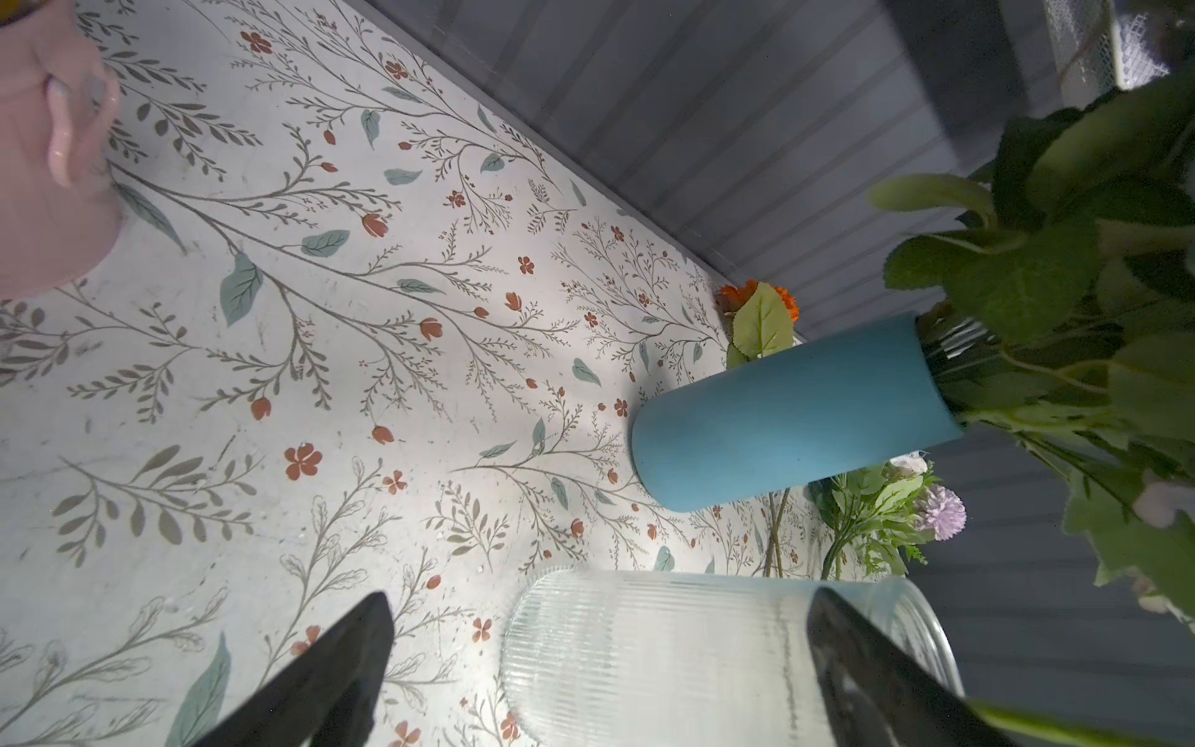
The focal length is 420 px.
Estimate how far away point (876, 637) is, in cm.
7.4
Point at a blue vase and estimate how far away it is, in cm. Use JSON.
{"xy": [831, 406], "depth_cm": 24.6}
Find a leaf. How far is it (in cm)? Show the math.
Position in the image: (243, 284)
Edges: (225, 316), (252, 262)
Size in pixels = sqrt((252 - 225)**2 + (316 - 262)**2) = 60 px
Real size ~ 3.1 cm
Distance = focal length * real size / size in pixels = 420 * 3.1 / 60 = 21.7 cm
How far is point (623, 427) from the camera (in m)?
0.367
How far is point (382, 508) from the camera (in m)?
0.227
